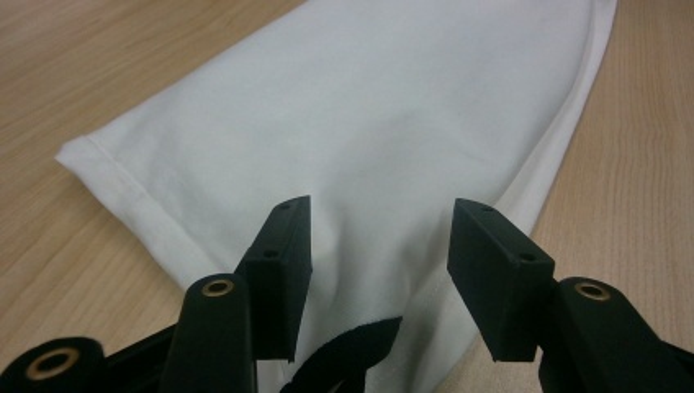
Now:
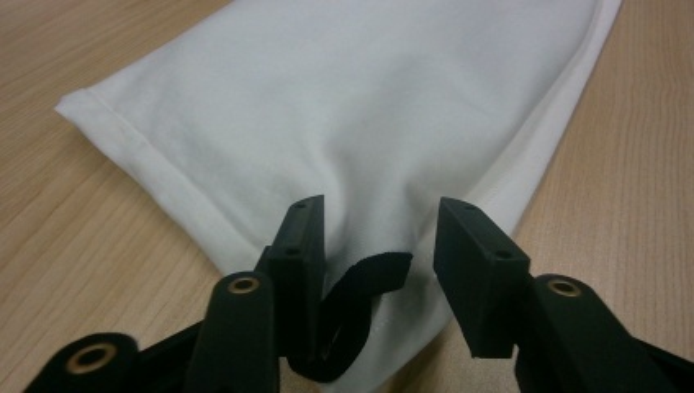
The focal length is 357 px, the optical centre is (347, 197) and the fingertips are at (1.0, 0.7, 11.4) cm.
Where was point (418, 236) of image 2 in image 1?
[411, 293]
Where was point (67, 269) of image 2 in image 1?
[63, 322]
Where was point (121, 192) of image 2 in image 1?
[118, 240]
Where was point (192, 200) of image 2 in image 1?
[188, 251]
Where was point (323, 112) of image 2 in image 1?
[319, 157]
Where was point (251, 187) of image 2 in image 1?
[245, 239]
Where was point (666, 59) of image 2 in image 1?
[651, 104]
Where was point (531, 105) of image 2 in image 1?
[526, 153]
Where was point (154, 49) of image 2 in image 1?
[155, 90]
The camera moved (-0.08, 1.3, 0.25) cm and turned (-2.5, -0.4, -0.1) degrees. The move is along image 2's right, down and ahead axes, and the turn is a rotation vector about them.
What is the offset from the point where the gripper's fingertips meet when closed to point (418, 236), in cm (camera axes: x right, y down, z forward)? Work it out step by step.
Match in image 1: (411, 293)
Lens distortion: small
Corrected for the turn = (411, 293) rotated by (2.5, 0.4, 0.1) degrees = (413, 277)
Shift in y = 277 - 236 = 41 px
Pixels from centre = 277 - 197 = 80 px
Depth = (focal length * move down - pixels from centre * move ahead) / shift = (357 * 1.3 - 80 * 0.25) / 41 = (464.1 - 20) / 41 = 444.1 / 41 = 10.8 cm
Right of the camera = (x - centre x) * depth / focal length = (418 - 347) * 10.8 / 357 = 2.1 cm
Down from the camera = (y - centre y) * depth / focal length = (236 - 197) * 10.8 / 357 = 1.2 cm
From the fingertips = (right, down, depth) - fingertips = (2.1, 1.2, 10.8) - (1.0, 0.7, 11.4) = (1.1, 0.5, -0.6) cm
Between the fingers? yes
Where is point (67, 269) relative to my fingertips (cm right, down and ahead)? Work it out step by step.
Match in image 1: (63, 322)
Lens distortion: small
Corrected for the turn = (63, 322) rotated by (2.5, 0.4, 0.1) degrees = (71, 304)
Shift in y = 304 - 269 = 35 px
Pixels from centre = 304 - 197 = 107 px
Depth = (focal length * move down - pixels from centre * move ahead) / shift = (357 * 1.3 - 107 * 0.25) / 35 = (464.1 - 26.75) / 35 = 437.35 / 35 = 12.5 cm
Right of the camera = (x - centre x) * depth / focal length = (67 - 347) * 12.5 / 357 = -9.8 cm
Down from the camera = (y - centre y) * depth / focal length = (269 - 197) * 12.5 / 357 = 2.5 cm
From the fingertips = (right, down, depth) - fingertips = (-9.8, 2.5, 12.5) - (1.0, 0.7, 11.4) = (-10.8, 1.8, 1.1) cm
Between the fingers? no
